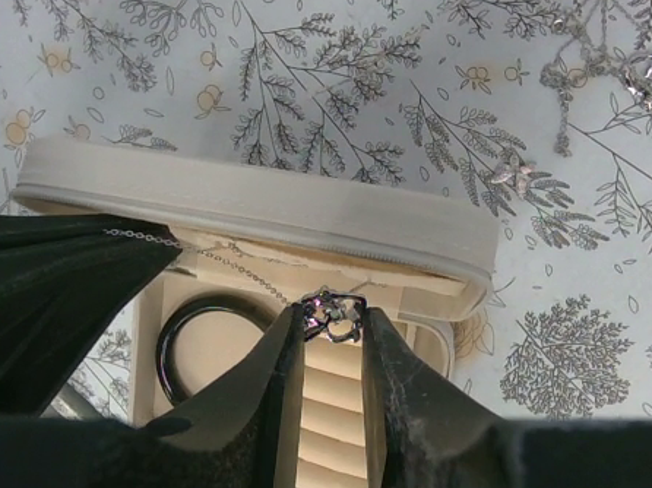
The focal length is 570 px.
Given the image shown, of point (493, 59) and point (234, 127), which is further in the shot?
point (234, 127)

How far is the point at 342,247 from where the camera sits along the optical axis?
0.522ft

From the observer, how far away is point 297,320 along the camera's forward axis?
0.435 ft

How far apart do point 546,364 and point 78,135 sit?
0.871 feet

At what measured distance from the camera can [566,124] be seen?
0.248 meters

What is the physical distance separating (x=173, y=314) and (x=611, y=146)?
226 mm

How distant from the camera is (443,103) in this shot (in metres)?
0.259

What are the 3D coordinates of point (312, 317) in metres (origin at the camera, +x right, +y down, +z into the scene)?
(-0.003, 0.018, 0.142)

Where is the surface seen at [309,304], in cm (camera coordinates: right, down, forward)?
(-0.4, 1.5, 14.4)

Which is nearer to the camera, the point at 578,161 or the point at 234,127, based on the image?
the point at 578,161

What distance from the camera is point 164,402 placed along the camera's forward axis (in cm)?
31.3

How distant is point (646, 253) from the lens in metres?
0.249

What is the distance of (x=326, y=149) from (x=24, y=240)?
0.152 metres

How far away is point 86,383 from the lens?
334 millimetres

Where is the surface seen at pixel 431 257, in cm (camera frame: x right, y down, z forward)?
(2.9, 0.4, 15.6)

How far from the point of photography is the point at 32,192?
18.0 centimetres

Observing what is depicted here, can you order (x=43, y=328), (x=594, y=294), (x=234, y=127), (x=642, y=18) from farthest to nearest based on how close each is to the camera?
(x=234, y=127) → (x=594, y=294) → (x=642, y=18) → (x=43, y=328)

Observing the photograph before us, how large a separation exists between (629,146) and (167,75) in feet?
0.721

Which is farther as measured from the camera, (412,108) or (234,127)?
(234,127)

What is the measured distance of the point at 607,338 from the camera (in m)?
0.259

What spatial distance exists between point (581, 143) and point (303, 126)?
0.127 metres

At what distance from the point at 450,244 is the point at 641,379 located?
0.536 feet

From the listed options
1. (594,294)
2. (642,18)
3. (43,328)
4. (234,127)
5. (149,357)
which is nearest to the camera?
(43,328)
